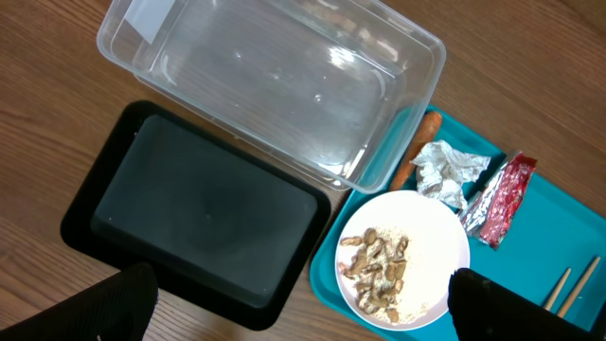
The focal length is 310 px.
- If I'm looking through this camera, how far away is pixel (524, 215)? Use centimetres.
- The depth is 44.9 centimetres.
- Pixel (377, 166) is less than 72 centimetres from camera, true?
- Yes
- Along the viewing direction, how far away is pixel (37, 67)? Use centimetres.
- It's roughly 37.0 centimetres from the lens.
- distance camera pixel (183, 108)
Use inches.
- Close to 15.3 inches.
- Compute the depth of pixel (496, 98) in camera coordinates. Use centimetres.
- Pixel (496, 98) sits about 44.7 centimetres away.
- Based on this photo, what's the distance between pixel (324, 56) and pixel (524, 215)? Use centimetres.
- About 37.1 centimetres.
